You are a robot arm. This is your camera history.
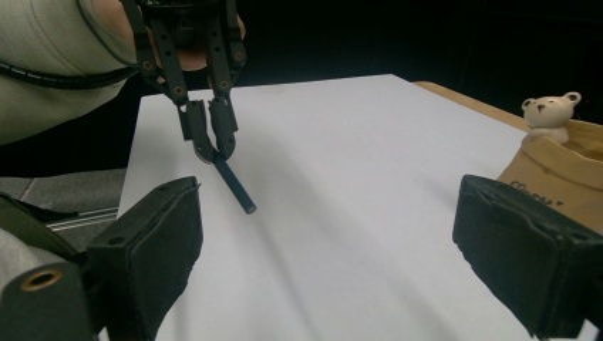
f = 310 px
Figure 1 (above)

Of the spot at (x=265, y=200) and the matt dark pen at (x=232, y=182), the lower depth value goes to the matt dark pen at (x=232, y=182).
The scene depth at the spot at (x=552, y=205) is 22.5 cm.
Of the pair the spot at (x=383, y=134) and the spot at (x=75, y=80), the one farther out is the spot at (x=383, y=134).
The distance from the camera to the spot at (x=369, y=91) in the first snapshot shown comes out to 56.0 cm.
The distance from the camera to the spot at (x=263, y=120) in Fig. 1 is 43.9 cm.
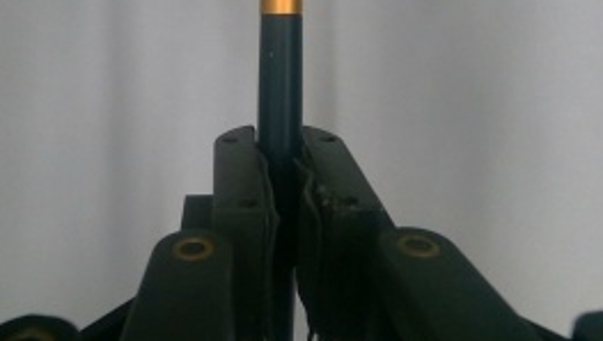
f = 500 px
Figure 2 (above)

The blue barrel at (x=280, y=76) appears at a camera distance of 9.2 cm.
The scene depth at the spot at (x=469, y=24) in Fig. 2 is 18.3 cm.
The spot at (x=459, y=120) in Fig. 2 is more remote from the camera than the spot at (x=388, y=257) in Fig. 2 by 11.0 cm.
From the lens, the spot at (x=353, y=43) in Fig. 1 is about 124.6 cm away.
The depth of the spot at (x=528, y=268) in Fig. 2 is 18.5 cm.
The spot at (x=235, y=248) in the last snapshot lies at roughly 7.6 cm from the camera.
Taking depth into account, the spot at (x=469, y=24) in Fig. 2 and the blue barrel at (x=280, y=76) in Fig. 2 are 11.6 cm apart.
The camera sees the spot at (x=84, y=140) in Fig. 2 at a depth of 15.7 cm.
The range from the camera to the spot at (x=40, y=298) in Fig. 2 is 15.4 cm.
